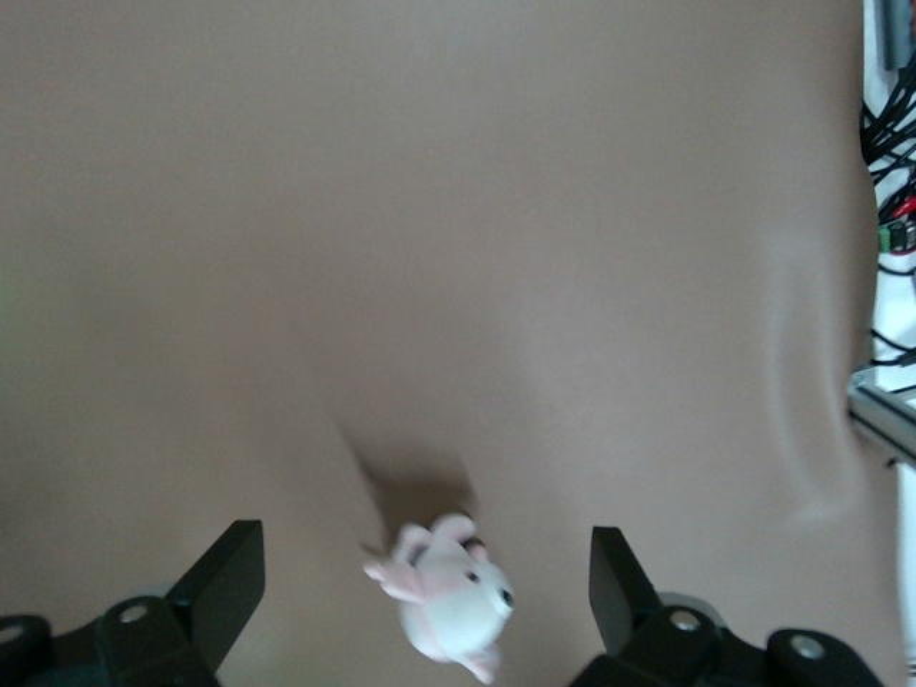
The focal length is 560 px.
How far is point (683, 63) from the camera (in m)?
0.483
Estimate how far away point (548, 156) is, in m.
0.512
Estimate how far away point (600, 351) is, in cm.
58.4
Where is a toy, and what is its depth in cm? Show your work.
Position in the image: (455, 600)
Edges: (405, 631), (500, 571)
Span in the image = √((500 - 405)² + (631 - 571)²) = 112 px
Real span ≈ 11.5 cm
Distance = focal length · real span / span in the image = 560 · 11.5 / 112 = 57.5 cm
